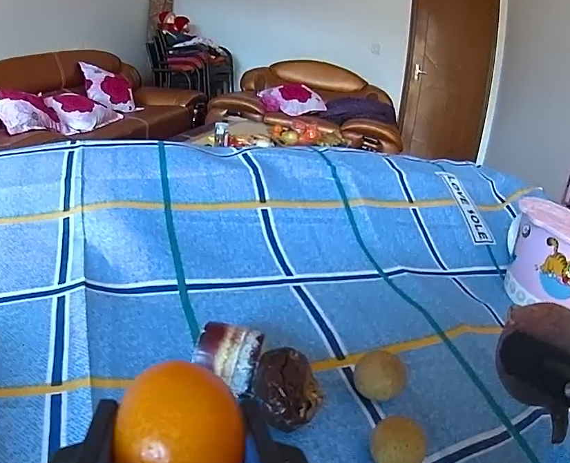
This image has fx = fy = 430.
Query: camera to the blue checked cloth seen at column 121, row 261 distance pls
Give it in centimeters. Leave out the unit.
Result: 26.3
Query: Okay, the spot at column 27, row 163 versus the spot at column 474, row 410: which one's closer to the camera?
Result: spot at column 474, row 410
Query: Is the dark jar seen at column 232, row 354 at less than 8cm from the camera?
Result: No.
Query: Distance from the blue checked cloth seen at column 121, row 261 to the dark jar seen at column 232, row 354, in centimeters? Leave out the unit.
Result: 12.3
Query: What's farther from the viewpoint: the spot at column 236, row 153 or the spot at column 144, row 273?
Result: spot at column 236, row 153
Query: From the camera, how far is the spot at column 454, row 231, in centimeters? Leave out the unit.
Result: 40.0
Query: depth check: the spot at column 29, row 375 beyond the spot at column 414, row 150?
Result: No.
